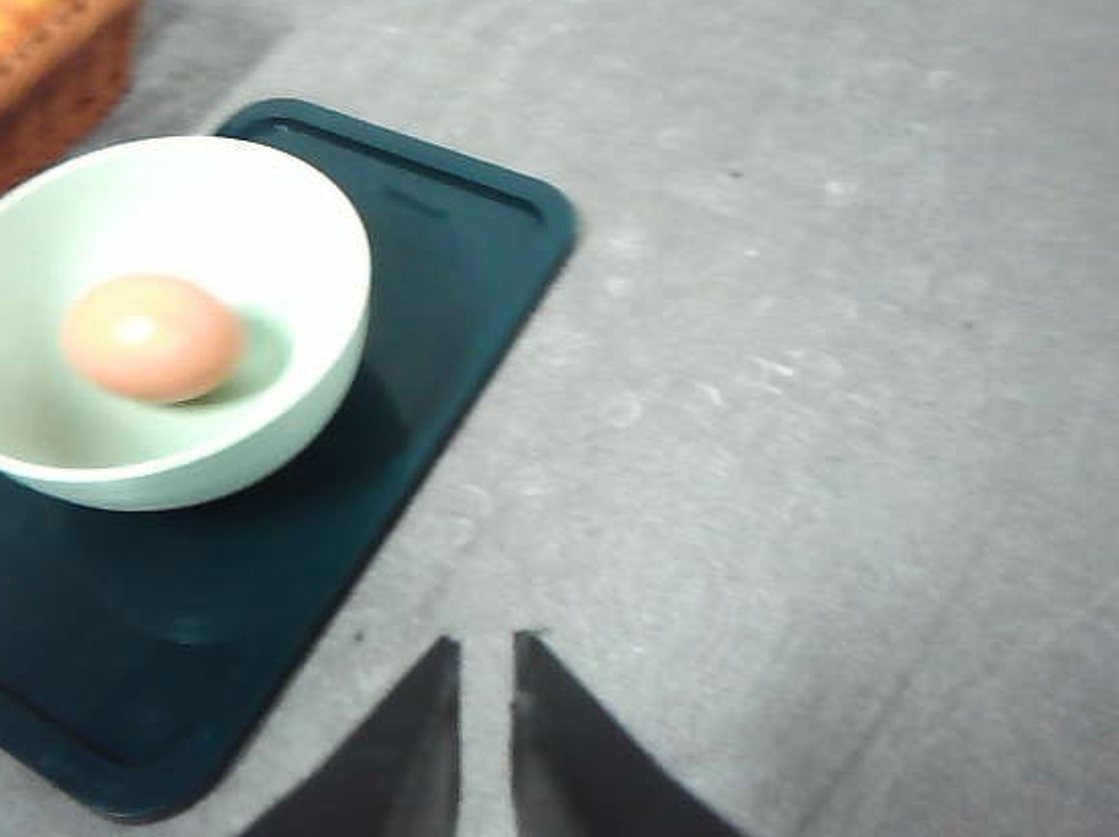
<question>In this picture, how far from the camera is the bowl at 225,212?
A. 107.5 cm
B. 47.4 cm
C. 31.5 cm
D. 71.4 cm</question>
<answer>C</answer>
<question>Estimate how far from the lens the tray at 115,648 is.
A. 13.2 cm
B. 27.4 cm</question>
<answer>B</answer>
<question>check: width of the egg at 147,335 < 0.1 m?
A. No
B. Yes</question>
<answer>B</answer>
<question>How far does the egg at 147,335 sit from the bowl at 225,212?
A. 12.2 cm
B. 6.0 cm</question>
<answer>B</answer>
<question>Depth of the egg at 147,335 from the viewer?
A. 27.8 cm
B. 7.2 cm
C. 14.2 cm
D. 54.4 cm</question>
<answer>A</answer>
